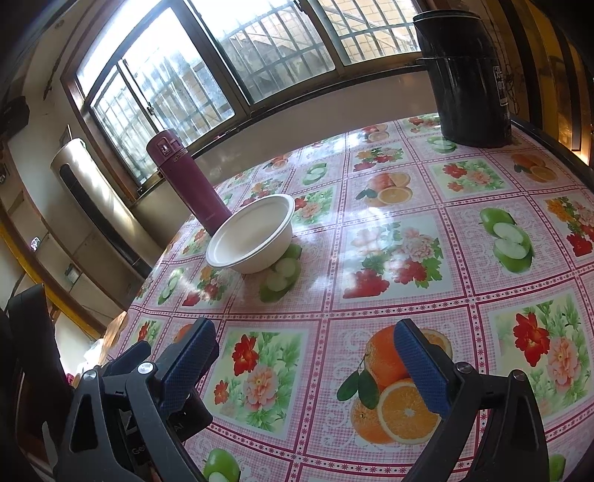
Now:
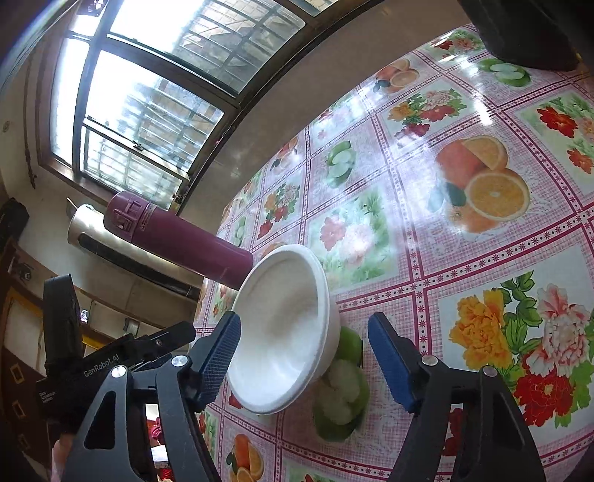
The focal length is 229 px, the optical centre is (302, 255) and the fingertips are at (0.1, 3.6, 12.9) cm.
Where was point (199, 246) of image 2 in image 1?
[201, 190]
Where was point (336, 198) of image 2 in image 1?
[305, 189]
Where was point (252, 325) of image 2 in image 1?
[231, 237]
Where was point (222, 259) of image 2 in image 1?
[213, 207]
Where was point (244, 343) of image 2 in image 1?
[223, 246]
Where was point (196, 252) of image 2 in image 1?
[197, 194]
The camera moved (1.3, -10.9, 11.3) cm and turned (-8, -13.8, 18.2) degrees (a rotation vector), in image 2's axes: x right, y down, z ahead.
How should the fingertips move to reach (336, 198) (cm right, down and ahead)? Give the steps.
Same point in image 1: (305, 189)
Lens distortion: small
Corrected for the turn = (305, 189) rotated by (8, 13.8, -18.2) degrees = (334, 145)
Disparity in y = 145 - 198 = -53 px
Pixels from centre = 145 - 255 = -110 px
Depth = (focal length * move down - pixels from centre * move ahead) / disparity = (229 * (-10.9) - (-110) * 11.3) / (-53) = (-2496.1 - (-1243)) / (-53) = -1253.1 / (-53) = 23.6 cm
Right of the camera ≈ 3.6 cm
Down from the camera ≈ -6.1 cm
Offset = (right, down, depth) - fingertips = (3.6, -6.1, 23.6) - (0.1, 3.6, 12.9) = (3.5, -9.7, 10.7) cm
If I closed now, would that point be between the fingertips? no
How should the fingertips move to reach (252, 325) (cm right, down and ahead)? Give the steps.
Same point in image 1: (231, 237)
Lens distortion: small
Corrected for the turn = (231, 237) rotated by (8, 13.8, -18.2) degrees = (280, 220)
Disparity in y = 220 - 325 = -105 px
Pixels from centre = 220 - 255 = -35 px
Depth = (focal length * move down - pixels from centre * move ahead) / disparity = (229 * (-10.9) - (-35) * 11.3) / (-105) = (-2496.1 - (-395.5)) / (-105) = -2100.6 / (-105) = 20.0 cm
Right of the camera ≈ -4.6 cm
Down from the camera ≈ 6.4 cm
Offset = (right, down, depth) - fingertips = (-4.6, 6.4, 20.0) - (0.1, 3.6, 12.9) = (-4.7, 2.8, 7.1) cm
If I closed now, would that point be between the fingertips? no
